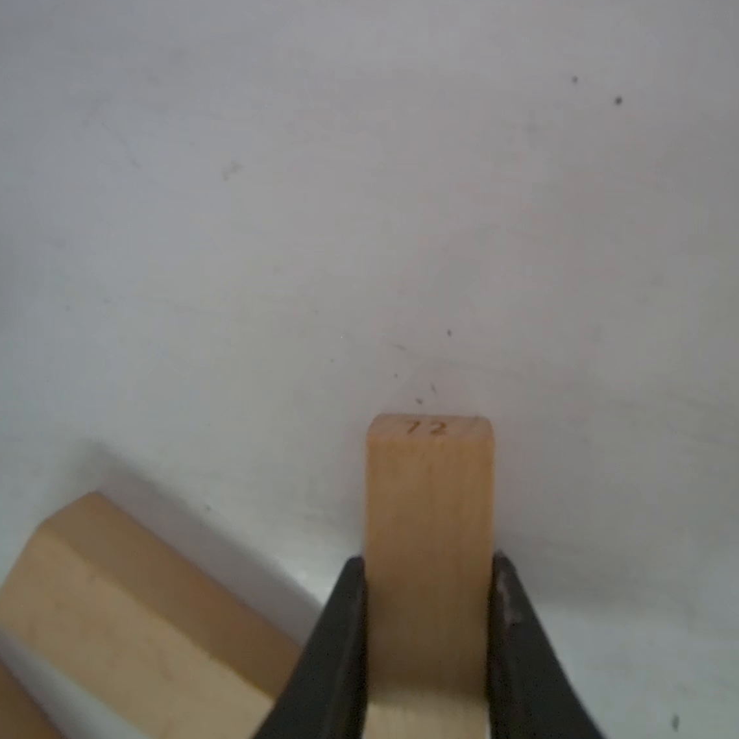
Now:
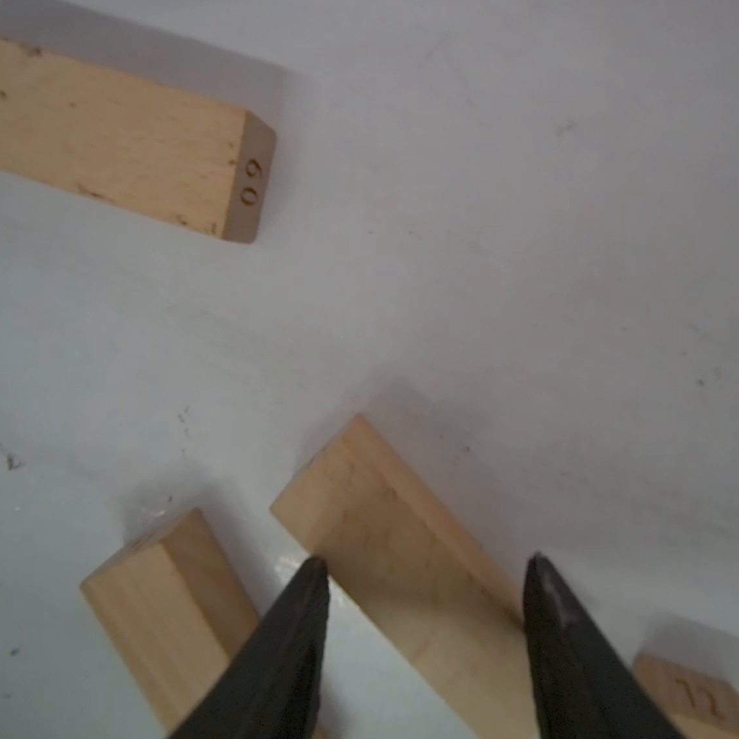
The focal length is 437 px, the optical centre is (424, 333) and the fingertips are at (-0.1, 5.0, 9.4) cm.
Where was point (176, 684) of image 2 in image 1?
out of view
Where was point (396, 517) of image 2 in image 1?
[109, 600]
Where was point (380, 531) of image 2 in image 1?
[96, 616]
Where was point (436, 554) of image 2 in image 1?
[157, 630]
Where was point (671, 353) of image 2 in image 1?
[384, 377]
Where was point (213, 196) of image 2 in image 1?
out of view
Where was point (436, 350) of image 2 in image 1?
[155, 414]
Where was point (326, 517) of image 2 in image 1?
[39, 611]
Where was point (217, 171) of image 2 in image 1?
out of view
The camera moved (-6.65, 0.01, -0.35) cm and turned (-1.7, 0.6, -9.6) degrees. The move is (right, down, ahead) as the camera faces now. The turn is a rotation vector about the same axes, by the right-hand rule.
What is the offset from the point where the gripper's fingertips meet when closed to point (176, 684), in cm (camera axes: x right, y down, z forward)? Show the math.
Match in image 1: out of view, so can't triangulate
Depth by eye: about 10.2 cm
Right of the camera: about -5.8 cm
Down from the camera: about 7.7 cm
From the fingertips = (right, down, depth) - fingertips = (-5.8, 7.7, 10.2) - (-0.1, 5.0, 9.4) = (-5.7, 2.7, 0.8) cm
Is that point where the fingertips would close? no
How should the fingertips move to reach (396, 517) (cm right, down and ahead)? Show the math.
Match in image 1: (109, 600)
Lens distortion: small
Corrected for the turn = (109, 600) rotated by (1.7, -0.6, 9.6) degrees = (68, 529)
Disparity in x = 68 - 396 = -328 px
Pixels from centre = 68 - 424 = -356 px
Depth = (focal length * move right - pixels from centre * move ahead) / disparity = (437 * (-6.65) - (-356) * (-0.35)) / (-328) = (-2906.05 - 124.6) / (-328) = -3030.65 / (-328) = 9.2 cm
Right of the camera: about -0.6 cm
Down from the camera: about 3.7 cm
From the fingertips = (right, down, depth) - fingertips = (-0.6, 3.7, 9.2) - (-0.1, 5.0, 9.4) = (-0.5, -1.3, -0.2) cm
Is that point where the fingertips would close? maybe
